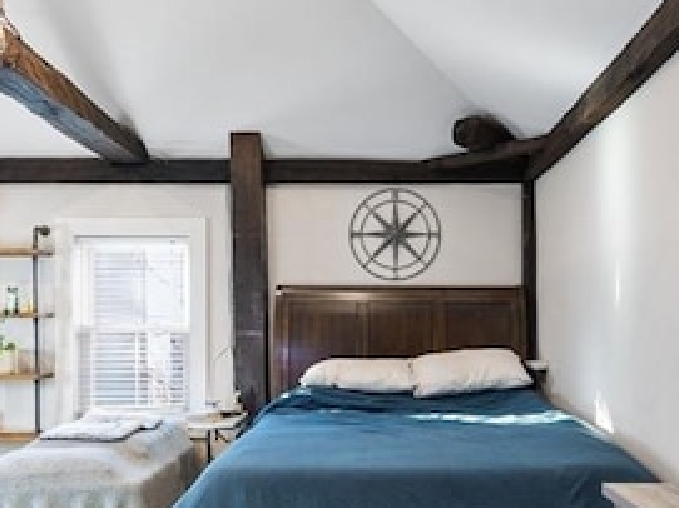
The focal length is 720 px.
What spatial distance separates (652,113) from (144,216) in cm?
355

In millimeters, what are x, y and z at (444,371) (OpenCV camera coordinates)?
(626, 700, 4107)

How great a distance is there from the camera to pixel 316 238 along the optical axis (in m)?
5.01

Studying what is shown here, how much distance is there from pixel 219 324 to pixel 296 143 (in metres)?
1.33

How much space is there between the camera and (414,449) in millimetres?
2626

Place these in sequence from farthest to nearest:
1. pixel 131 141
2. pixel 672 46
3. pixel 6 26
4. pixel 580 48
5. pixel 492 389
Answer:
pixel 131 141
pixel 492 389
pixel 580 48
pixel 672 46
pixel 6 26

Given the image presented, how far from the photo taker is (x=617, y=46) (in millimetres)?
2912

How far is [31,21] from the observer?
4270 millimetres

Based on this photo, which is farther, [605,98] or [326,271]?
[326,271]

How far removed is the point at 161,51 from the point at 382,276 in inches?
74.9

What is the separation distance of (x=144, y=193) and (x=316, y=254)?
1.28 meters

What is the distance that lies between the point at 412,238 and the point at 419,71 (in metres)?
1.08

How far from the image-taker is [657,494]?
1.42 metres

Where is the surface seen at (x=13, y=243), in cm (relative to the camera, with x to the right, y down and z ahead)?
(-220, -2, 525)

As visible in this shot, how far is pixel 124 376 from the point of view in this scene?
5.11m

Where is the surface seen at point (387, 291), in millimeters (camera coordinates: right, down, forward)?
(332, 269, 4751)

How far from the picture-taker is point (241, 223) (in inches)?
194

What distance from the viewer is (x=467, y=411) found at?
373 centimetres

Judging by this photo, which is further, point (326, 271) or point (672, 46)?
point (326, 271)

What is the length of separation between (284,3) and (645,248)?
98.0 inches

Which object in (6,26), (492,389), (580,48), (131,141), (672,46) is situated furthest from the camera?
(131,141)

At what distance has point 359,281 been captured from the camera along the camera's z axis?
16.2ft

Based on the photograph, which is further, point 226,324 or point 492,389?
point 226,324
